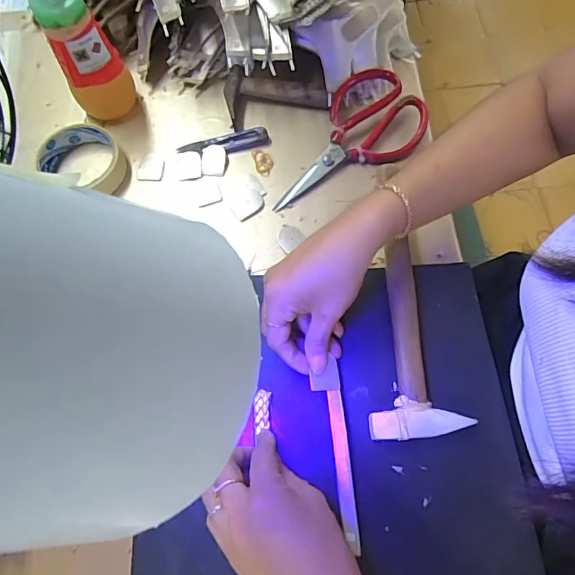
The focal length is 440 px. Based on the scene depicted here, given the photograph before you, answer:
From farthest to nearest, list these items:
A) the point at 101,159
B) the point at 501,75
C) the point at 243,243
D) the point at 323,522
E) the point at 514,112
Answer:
the point at 501,75 → the point at 101,159 → the point at 243,243 → the point at 514,112 → the point at 323,522

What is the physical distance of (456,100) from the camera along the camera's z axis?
1.420m

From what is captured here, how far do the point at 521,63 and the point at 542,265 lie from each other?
1485 millimetres

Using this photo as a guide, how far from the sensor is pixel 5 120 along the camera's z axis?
35.4cm

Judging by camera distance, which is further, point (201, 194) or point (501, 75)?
point (501, 75)

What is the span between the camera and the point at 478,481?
0.343m

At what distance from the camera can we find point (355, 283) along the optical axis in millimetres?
328

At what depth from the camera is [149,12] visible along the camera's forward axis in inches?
20.04

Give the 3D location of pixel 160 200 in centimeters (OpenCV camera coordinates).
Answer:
(-13.4, -9.1, 47.0)

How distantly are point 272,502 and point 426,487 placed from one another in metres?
0.145

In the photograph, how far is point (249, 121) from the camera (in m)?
0.499

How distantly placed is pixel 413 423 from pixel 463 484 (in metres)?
0.063

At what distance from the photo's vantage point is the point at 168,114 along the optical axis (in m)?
0.505

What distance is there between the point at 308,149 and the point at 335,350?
234mm

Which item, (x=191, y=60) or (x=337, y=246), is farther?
(x=191, y=60)

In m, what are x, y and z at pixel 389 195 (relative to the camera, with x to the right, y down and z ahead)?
(0.076, -0.069, 0.330)

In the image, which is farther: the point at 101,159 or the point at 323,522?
the point at 101,159

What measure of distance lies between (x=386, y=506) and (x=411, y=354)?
12.1 cm

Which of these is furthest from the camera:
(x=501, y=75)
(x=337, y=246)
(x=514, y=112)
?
(x=501, y=75)

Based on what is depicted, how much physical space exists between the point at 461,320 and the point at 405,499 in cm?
16.0

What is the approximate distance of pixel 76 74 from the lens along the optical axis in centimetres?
44.8

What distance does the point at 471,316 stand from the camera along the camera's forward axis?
395mm

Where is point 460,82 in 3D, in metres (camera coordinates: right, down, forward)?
(0.550, -0.651, 1.413)
